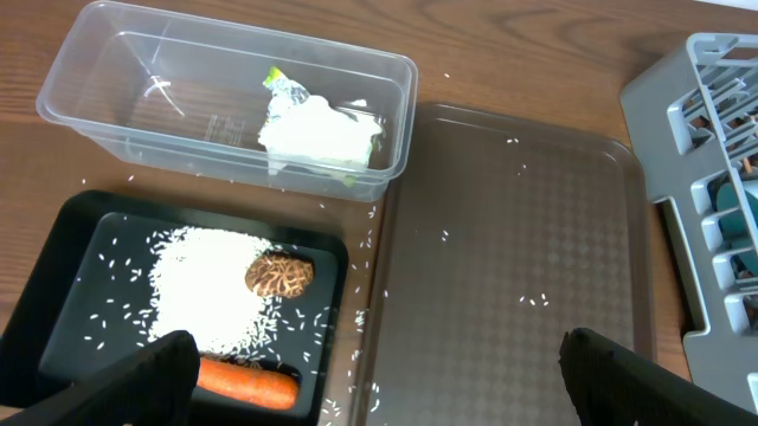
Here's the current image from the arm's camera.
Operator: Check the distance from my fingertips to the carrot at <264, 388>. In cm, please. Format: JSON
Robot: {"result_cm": 28.3}
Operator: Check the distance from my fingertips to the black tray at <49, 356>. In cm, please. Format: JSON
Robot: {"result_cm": 40.0}
